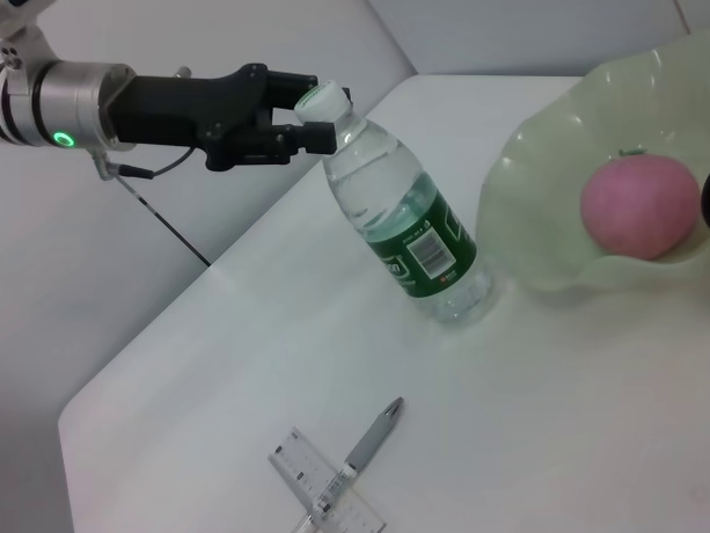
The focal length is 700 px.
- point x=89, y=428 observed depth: 29 in
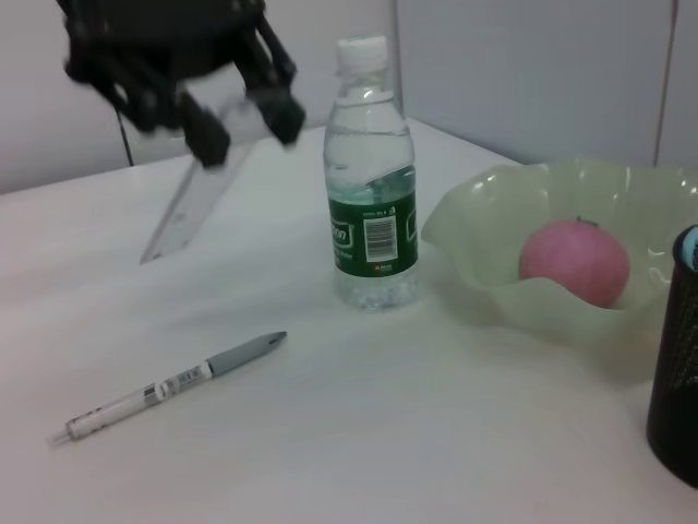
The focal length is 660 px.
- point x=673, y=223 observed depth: 19 in
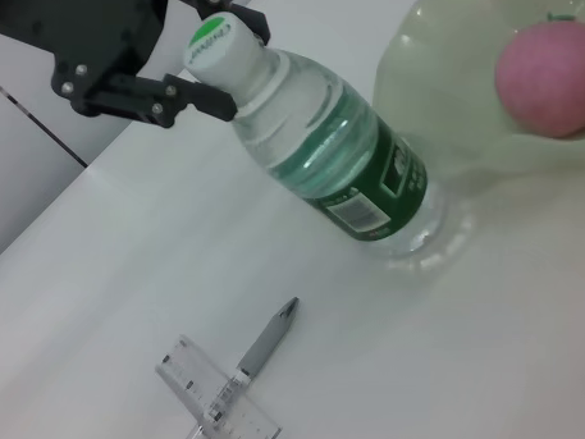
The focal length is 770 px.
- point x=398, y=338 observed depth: 16 in
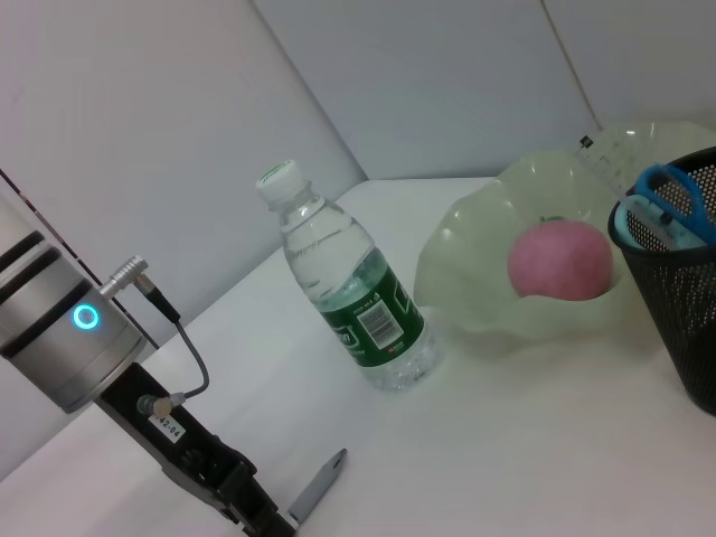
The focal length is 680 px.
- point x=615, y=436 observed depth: 14 in
